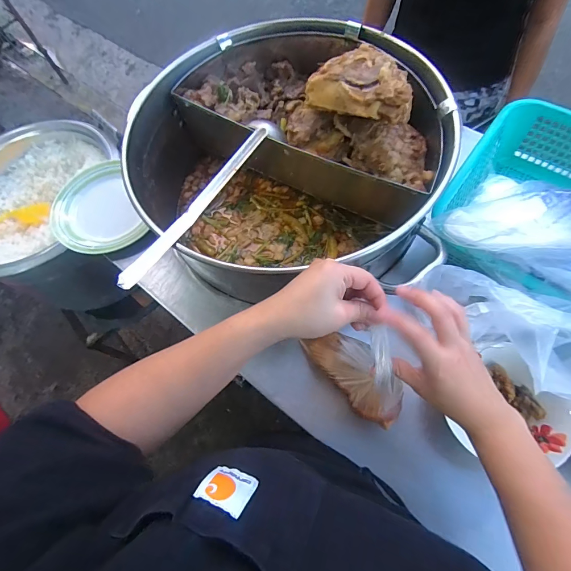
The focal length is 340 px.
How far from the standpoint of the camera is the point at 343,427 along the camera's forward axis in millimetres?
473

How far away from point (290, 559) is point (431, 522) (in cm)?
30.5

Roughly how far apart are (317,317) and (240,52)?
0.54m

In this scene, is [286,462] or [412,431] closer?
[286,462]

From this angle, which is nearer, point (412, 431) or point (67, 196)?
point (412, 431)

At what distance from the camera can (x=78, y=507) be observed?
0.20 meters

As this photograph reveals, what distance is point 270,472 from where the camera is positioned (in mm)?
237

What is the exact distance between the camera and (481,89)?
914 millimetres

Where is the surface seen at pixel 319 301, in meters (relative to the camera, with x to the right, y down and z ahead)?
(0.030, 0.014, 0.292)

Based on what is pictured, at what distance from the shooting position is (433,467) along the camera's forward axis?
1.376 ft

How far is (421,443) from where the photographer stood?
1.423 ft

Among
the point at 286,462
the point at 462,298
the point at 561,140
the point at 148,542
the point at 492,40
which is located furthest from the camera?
the point at 492,40

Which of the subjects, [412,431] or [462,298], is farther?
[412,431]

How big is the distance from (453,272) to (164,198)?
0.47 meters

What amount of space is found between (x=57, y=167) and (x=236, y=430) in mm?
853

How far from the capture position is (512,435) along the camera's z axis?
28.1 centimetres

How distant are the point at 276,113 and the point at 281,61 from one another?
0.296 feet

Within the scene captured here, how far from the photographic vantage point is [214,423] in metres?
0.47

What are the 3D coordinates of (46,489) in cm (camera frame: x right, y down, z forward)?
(-14.1, 12.1, 20.4)

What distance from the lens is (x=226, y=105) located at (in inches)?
22.02

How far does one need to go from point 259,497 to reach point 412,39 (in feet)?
3.40

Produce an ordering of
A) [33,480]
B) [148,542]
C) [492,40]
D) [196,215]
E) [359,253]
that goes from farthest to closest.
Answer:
[492,40] → [196,215] → [359,253] → [33,480] → [148,542]

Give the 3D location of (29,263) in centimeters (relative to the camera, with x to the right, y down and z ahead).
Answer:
(-52.9, -4.7, 71.4)
